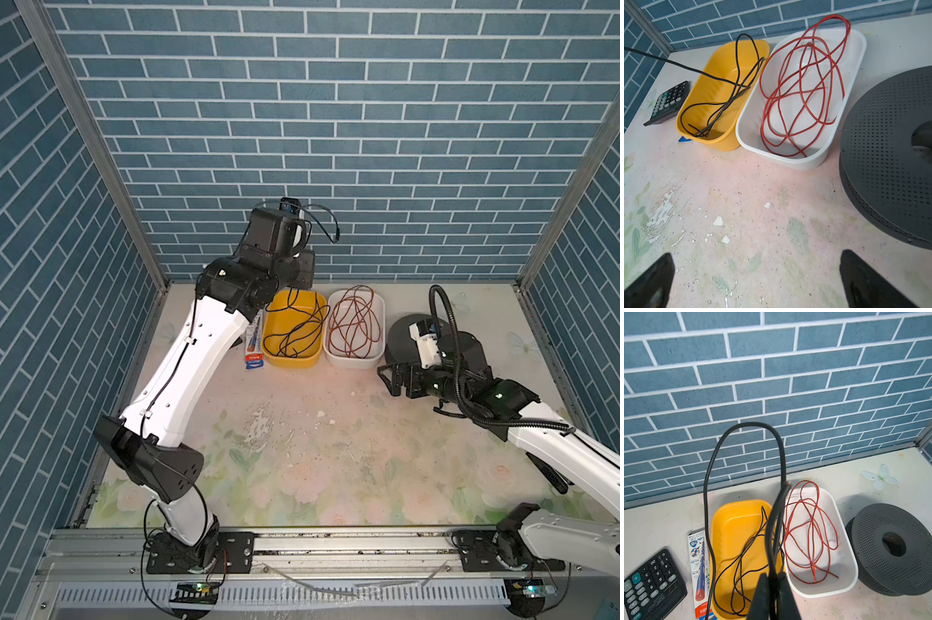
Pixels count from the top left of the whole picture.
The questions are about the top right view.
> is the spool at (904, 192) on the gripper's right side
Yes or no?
Yes.
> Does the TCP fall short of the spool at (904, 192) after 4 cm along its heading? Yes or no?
Yes.
